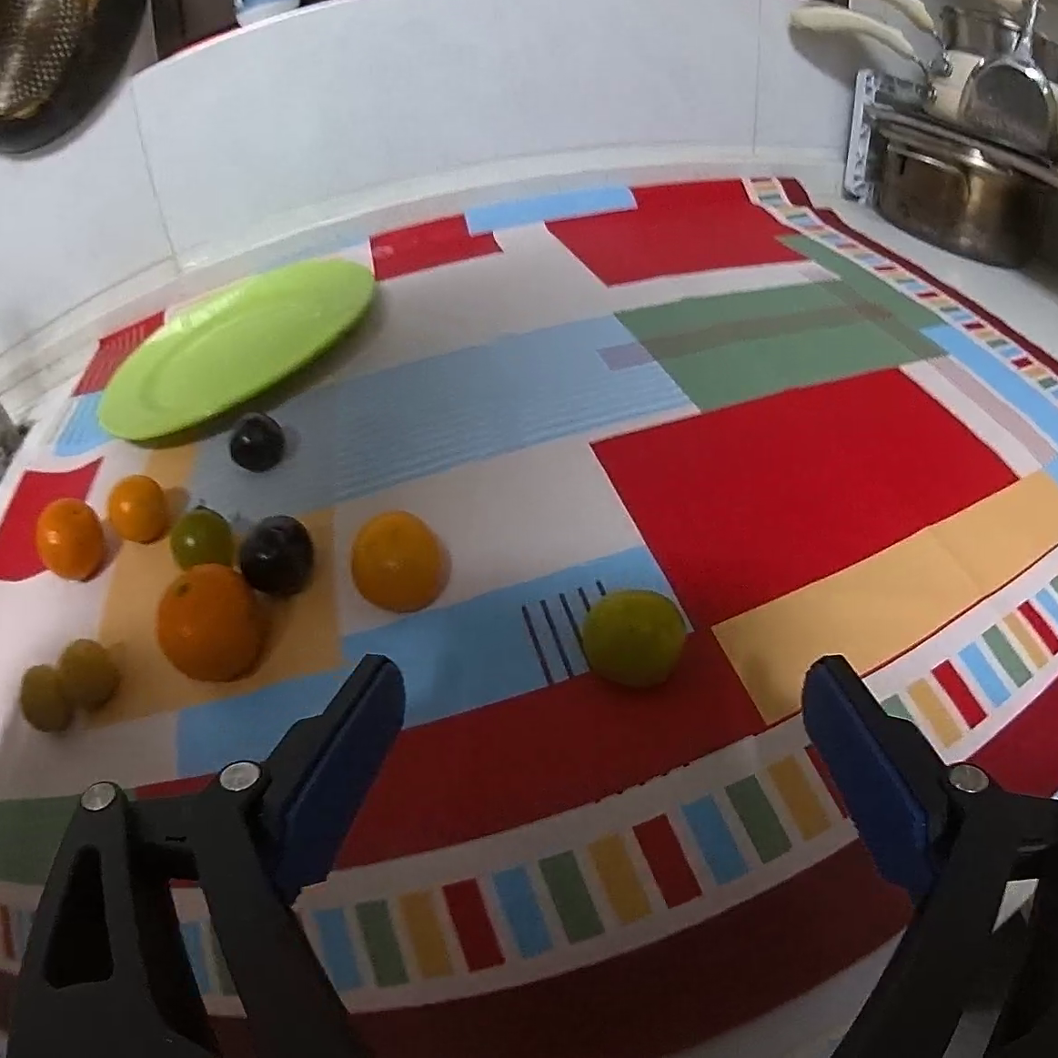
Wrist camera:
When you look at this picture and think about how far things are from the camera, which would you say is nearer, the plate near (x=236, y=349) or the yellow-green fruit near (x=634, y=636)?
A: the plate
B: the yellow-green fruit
B: the yellow-green fruit
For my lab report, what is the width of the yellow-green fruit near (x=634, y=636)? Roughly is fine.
1 inch.
